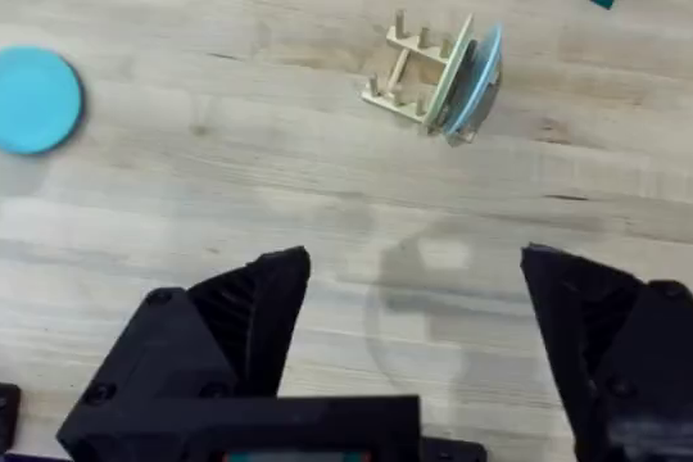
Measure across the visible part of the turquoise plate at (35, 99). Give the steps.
True size ≈ 11.3 cm
Opposite edges: (41, 48), (41, 153)
Apparent size = 153 - 48 = 105 px
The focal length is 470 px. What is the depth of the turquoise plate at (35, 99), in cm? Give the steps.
Distance from the camera = focal length × true size / apparent size = 470 × 11.3 / 105 = 50.6 cm
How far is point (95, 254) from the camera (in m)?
0.502
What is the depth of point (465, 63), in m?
0.429
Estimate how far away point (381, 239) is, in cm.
51.1
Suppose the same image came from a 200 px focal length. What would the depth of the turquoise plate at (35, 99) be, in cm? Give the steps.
Distance from the camera = focal length × true size / apparent size = 200 × 11.3 / 105 = 21.5 cm
